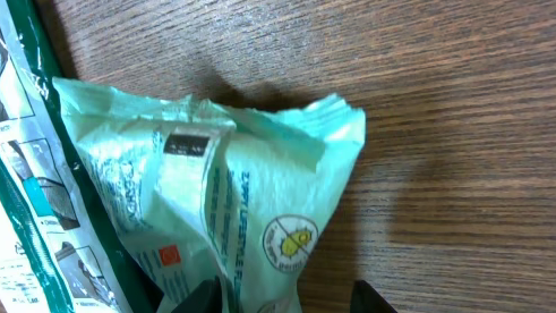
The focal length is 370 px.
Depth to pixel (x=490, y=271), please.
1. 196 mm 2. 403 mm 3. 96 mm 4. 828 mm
3. 96 mm
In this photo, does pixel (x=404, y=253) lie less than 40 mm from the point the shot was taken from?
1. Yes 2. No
2. No
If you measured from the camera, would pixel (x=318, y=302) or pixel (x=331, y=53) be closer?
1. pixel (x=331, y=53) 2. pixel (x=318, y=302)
1. pixel (x=331, y=53)
